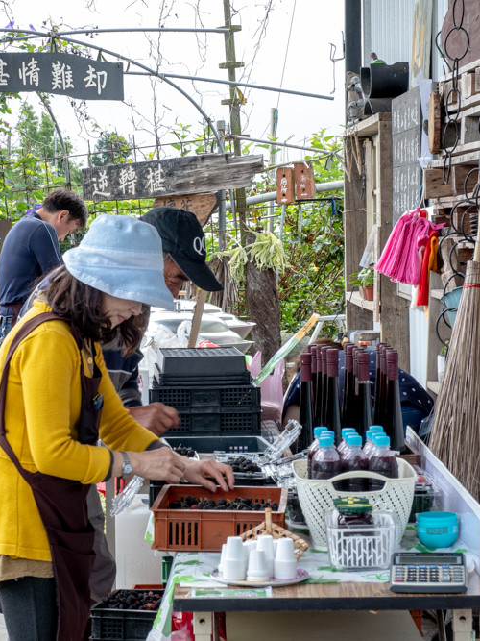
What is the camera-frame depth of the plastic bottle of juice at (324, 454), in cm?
213.1
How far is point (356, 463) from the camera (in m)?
2.15
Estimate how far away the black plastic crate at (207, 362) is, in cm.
298.4
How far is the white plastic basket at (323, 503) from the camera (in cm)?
204.5
